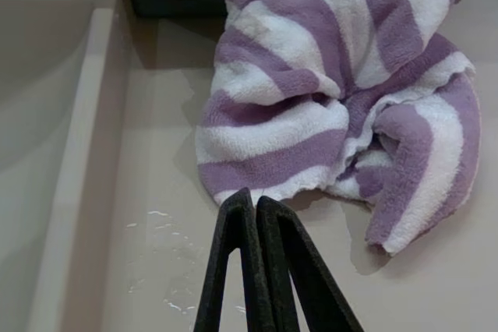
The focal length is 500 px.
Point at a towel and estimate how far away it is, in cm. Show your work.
Position in the image: (343, 110)
Opposite edges: (215, 61), (479, 118)
Apparent size = √((479 - 215)² + (118 - 61)²) = 270 px
Actual size ≈ 16.6 cm
Depth = focal length × actual size / apparent size = 500 × 16.6 / 270 = 30.7 cm
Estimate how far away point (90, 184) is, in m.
0.276
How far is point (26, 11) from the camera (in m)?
0.376
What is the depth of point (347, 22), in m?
0.301
